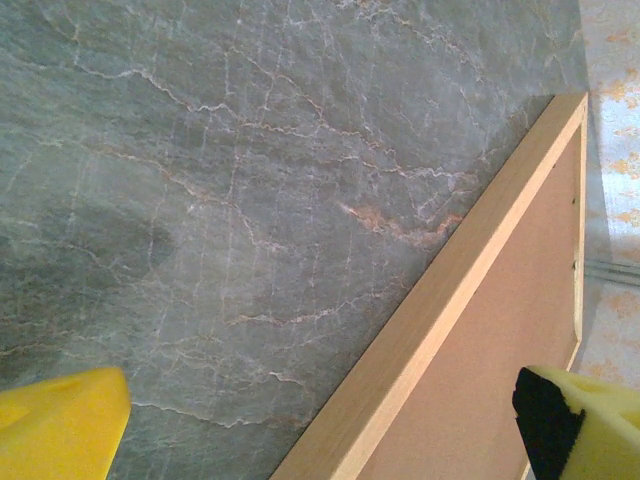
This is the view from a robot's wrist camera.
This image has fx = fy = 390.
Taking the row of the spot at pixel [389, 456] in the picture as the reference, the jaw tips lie above it.
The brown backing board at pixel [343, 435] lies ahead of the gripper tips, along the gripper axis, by 52 millimeters.
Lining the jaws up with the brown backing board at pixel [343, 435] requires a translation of 11 millimeters to the right and 85 millimeters down.
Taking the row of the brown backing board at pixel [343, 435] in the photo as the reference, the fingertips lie above it.
